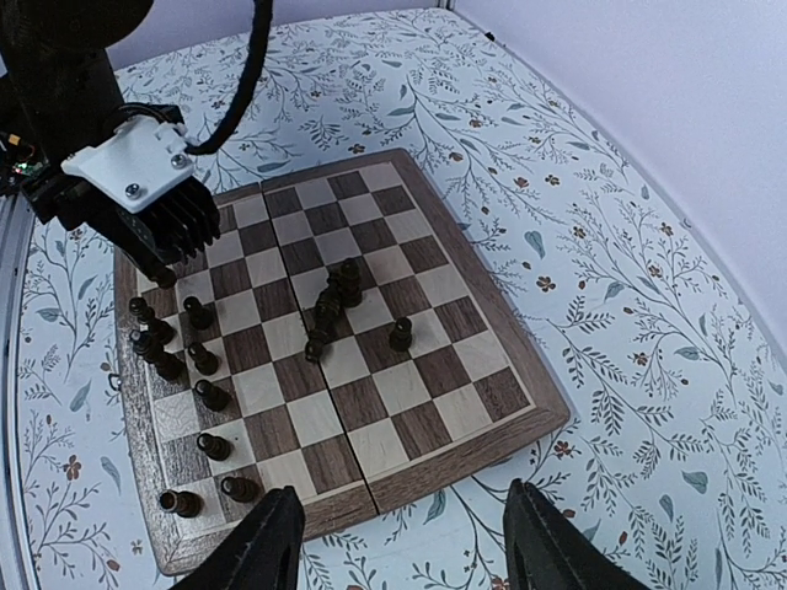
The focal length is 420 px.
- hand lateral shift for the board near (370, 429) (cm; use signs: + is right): -1.6
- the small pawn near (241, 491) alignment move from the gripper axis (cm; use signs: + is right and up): [-8.8, -10.2]
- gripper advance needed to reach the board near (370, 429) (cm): 12.6
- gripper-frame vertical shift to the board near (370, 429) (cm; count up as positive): -9.4
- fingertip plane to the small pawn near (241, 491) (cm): 7.8
